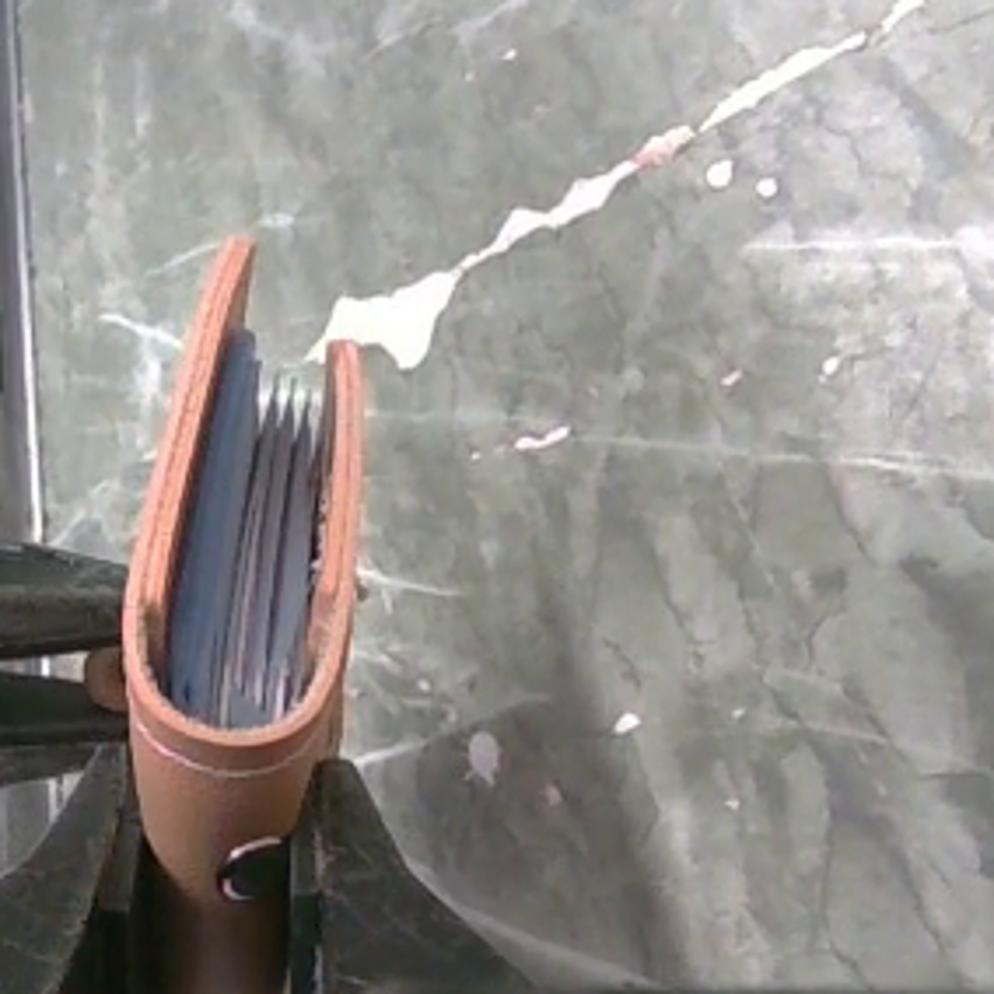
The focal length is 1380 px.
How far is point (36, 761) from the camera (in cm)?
16.1
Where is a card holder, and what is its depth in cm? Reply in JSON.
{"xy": [243, 572], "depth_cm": 12.2}
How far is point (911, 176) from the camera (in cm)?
17.7
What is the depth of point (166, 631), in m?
0.114
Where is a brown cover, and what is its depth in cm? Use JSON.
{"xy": [218, 792], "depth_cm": 10.9}
